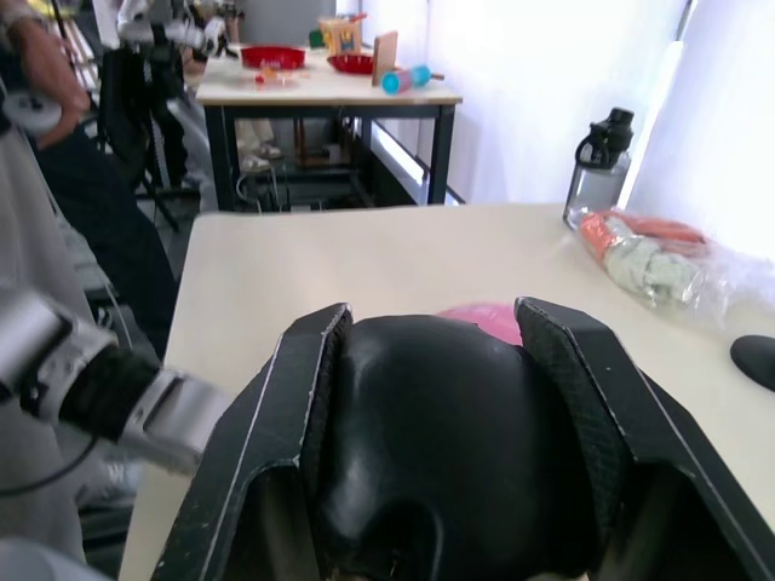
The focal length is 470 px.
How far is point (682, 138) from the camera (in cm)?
84.0
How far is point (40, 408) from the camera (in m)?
0.307
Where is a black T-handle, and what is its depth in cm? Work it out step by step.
Pixel: (454, 460)
Endpoints: (326, 448), (579, 448)
Size in the image = 579 − 326 = 253 px
Physical size ≈ 3.7 cm
Distance from the camera = focal length × physical size / size in the image = 470 × 3.7 / 253 = 6.9 cm
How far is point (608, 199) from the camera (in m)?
0.782
